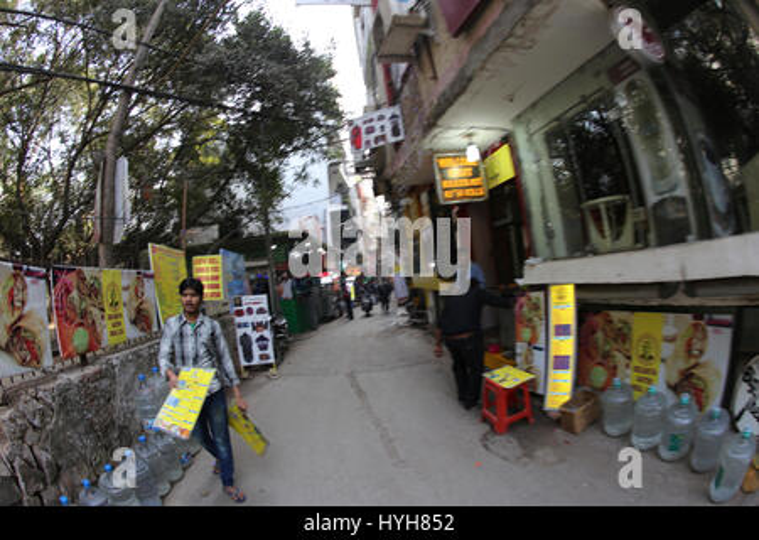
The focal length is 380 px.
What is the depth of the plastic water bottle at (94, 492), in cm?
302.5
